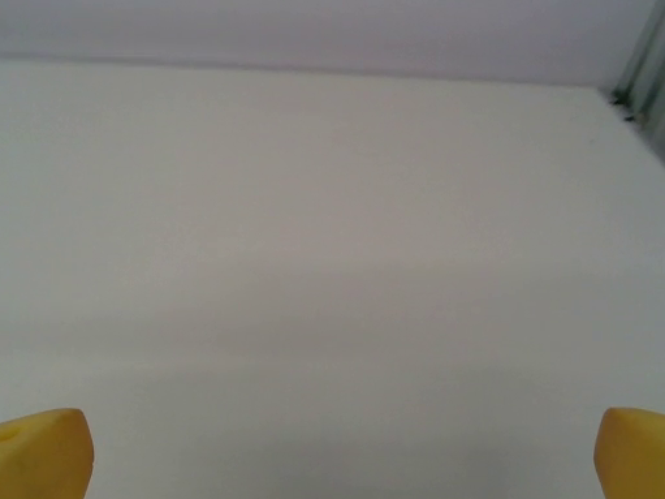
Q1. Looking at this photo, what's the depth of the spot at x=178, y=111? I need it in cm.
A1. 35.6

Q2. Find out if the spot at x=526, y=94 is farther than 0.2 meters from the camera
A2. yes

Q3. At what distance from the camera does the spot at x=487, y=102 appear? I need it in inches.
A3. 15.2

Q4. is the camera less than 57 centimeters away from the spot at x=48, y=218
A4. yes

